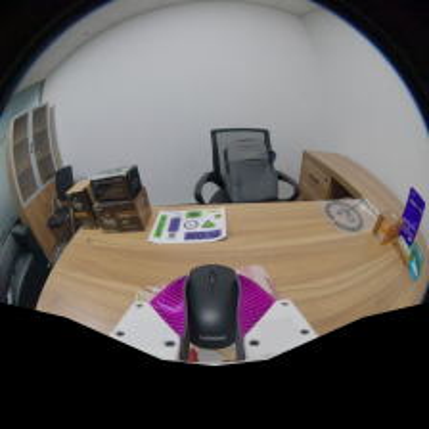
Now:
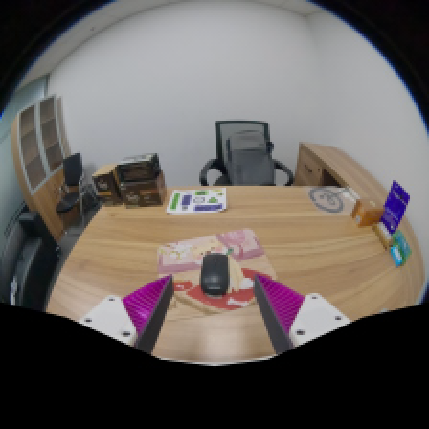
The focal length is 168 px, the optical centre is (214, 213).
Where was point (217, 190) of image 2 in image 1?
[214, 211]
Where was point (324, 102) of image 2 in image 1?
[325, 106]
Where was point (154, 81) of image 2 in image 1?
[145, 88]
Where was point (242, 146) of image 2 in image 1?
[241, 156]
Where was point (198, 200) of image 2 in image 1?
[189, 224]
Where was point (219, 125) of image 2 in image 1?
[215, 134]
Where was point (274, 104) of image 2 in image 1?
[274, 110]
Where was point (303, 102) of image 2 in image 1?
[304, 107]
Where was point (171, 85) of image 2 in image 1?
[163, 92]
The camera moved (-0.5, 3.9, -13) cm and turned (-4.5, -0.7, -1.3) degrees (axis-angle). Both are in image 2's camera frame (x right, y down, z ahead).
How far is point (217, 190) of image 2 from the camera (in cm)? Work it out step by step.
In image 1: (214, 211)
Lens distortion: small
Corrected for the turn = (214, 211) rotated by (4.5, 0.7, 1.3) degrees = (216, 198)
Shift in y = 198 - 190 = 8 px, too small to triangulate
Depth ≈ 62.1 cm
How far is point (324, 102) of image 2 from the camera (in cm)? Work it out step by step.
In image 1: (325, 106)
Lens distortion: too large to triangulate
Depth ≈ 115.7 cm
